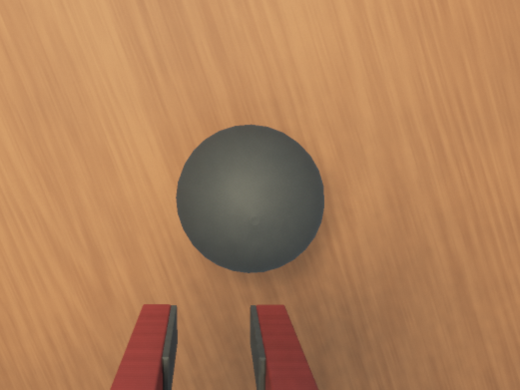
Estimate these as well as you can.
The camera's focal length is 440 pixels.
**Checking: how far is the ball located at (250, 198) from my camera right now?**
about 169 millimeters

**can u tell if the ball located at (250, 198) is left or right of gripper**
right

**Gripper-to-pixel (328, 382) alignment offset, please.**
right 67 millimeters; down 117 millimeters

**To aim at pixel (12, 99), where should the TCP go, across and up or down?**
left 106 millimeters; up 45 millimeters

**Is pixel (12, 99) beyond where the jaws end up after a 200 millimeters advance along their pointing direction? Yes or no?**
no

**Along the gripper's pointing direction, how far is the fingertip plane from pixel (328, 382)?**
about 134 millimeters

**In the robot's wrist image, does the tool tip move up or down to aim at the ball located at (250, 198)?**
up

